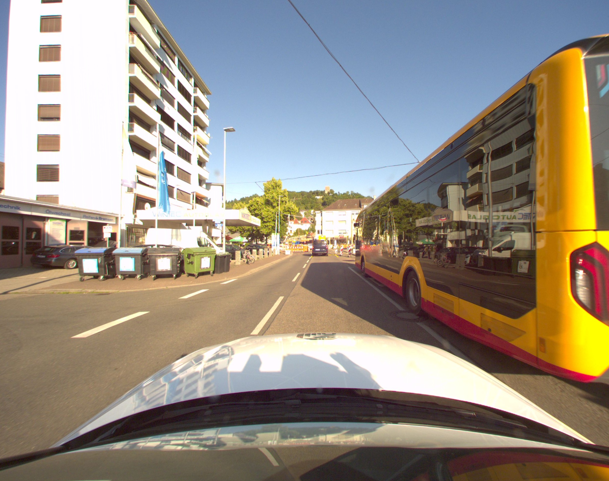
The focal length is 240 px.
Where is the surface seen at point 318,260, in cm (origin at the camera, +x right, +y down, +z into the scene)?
(129, 180, 2184)

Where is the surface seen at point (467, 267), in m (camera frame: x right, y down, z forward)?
(2.13, 0.35, 3.08)

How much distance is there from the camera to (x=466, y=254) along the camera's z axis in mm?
3112

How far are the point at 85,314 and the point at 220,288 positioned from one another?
11.9 feet

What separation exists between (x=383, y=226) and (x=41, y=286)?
51.2 feet

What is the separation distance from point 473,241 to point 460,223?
0.31 m

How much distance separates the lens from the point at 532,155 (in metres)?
2.10

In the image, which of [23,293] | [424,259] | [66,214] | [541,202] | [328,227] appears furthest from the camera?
[328,227]

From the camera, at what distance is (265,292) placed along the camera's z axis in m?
7.73

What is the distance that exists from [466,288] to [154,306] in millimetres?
6733

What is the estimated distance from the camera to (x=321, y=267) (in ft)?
50.8

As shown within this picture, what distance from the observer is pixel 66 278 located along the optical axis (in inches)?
461

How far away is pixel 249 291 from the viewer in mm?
7856

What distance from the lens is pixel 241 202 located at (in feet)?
220

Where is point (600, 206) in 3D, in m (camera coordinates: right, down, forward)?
(2.32, -0.26, 1.80)

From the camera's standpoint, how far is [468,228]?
3.47m

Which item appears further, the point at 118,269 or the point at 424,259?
the point at 118,269

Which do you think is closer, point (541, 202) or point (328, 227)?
point (541, 202)

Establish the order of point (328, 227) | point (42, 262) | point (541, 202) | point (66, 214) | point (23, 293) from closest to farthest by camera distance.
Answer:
1. point (541, 202)
2. point (23, 293)
3. point (42, 262)
4. point (66, 214)
5. point (328, 227)

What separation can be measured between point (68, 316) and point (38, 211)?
16026 mm

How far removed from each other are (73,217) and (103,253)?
35.2 feet

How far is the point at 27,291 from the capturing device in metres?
9.28

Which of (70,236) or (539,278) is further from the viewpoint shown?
(70,236)
